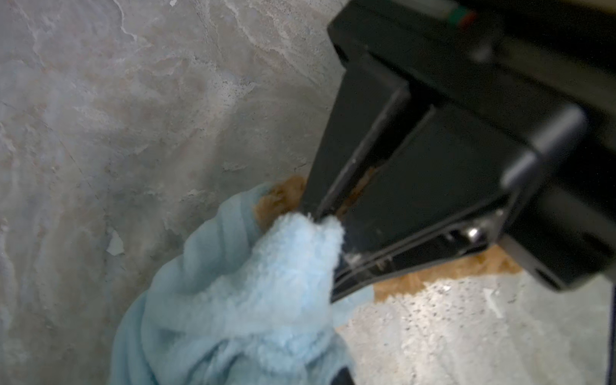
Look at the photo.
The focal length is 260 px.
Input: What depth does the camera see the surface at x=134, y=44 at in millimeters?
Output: 264
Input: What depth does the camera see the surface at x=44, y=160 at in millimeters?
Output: 232
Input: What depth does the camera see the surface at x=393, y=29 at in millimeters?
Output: 72
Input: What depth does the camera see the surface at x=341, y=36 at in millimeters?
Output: 83
